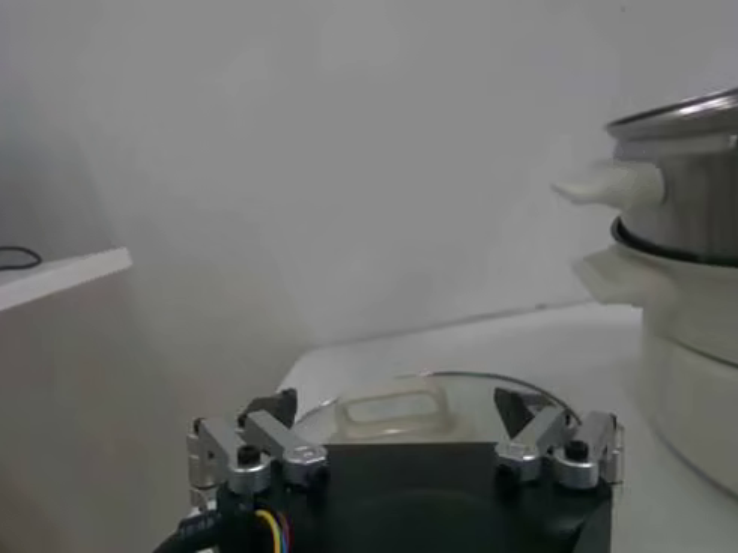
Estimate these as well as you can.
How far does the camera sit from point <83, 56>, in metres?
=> around 0.665m
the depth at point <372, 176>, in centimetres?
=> around 63.4cm
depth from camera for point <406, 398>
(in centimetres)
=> around 41.1cm
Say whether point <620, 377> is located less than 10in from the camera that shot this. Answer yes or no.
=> no
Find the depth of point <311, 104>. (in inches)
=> around 24.5in
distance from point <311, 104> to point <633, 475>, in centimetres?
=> around 52.2cm
